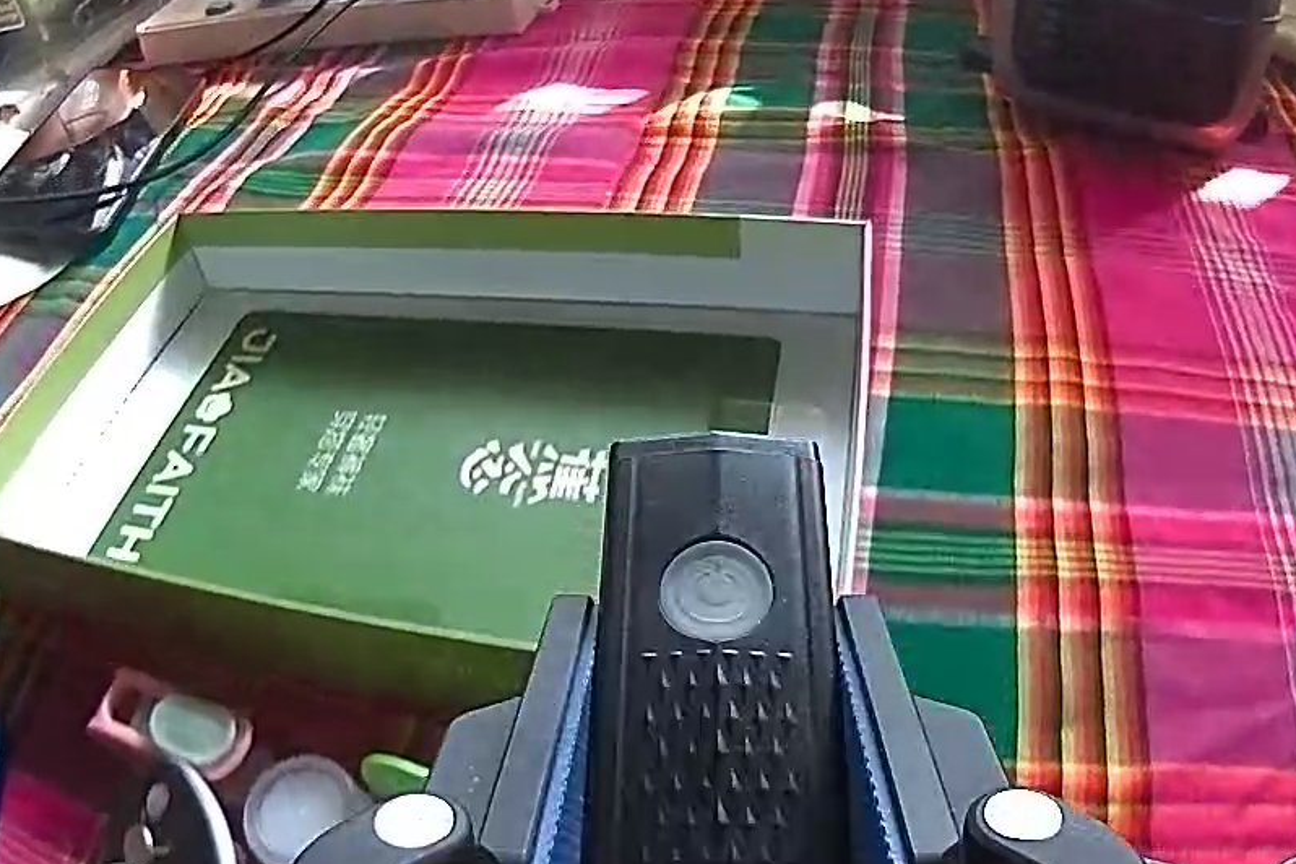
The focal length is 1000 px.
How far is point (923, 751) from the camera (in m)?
0.084
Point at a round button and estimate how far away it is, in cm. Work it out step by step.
Pixel: (713, 595)
Edge pixels: (665, 572), (768, 611)
Size in pixels = √((768 − 665)² + (611 − 572)²) = 110 px
True size ≈ 1.2 cm
Depth = focal length × true size / size in pixels = 1000 × 1.2 / 110 = 10.9 cm
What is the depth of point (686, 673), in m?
0.103
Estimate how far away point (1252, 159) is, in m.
0.371
